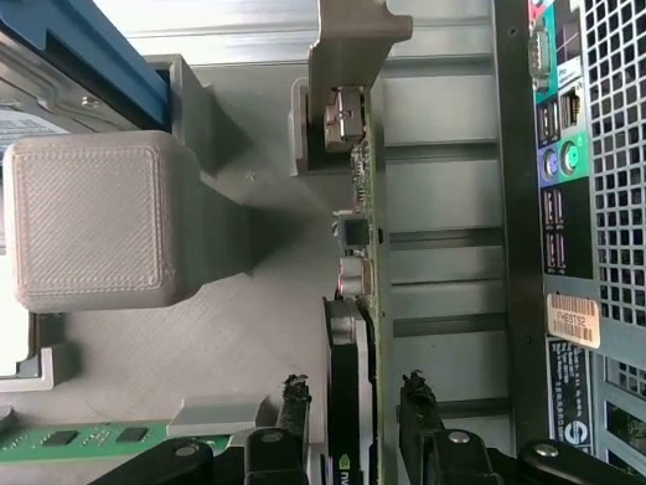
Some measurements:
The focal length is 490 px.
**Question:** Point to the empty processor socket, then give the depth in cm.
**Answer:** I can't answer that: there isn't an empty processor socket in the photo.

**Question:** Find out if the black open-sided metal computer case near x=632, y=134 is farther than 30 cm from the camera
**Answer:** No.

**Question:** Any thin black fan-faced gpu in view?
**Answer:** Yes.

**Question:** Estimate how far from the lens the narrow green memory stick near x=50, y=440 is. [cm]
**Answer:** 19.9 cm.

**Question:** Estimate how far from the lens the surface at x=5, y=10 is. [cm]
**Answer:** 8.9 cm.

